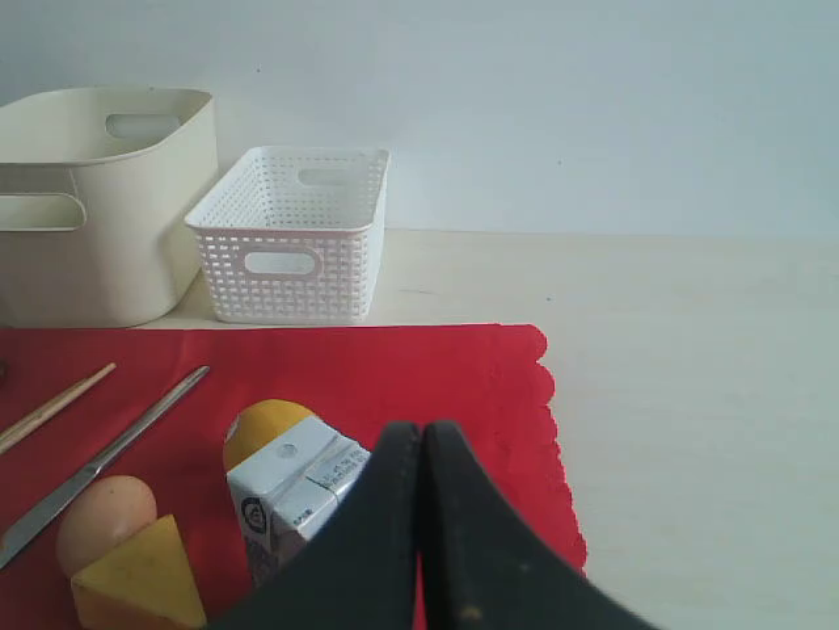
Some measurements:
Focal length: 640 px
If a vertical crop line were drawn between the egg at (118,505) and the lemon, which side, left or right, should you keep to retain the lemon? right
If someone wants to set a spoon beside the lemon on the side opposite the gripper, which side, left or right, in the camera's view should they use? left
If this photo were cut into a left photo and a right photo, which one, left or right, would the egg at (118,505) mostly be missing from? right
